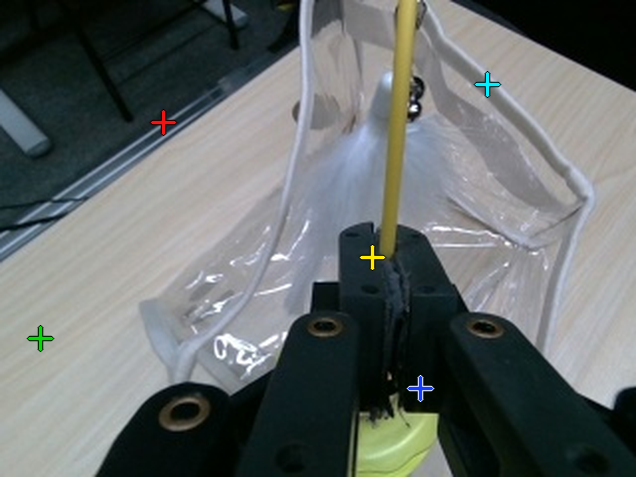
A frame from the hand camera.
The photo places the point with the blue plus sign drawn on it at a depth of 8.4 cm.
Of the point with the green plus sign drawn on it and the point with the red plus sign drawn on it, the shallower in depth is the point with the green plus sign drawn on it.
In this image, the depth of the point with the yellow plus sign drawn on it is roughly 10.1 cm.
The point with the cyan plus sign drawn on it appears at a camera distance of 19.2 cm.
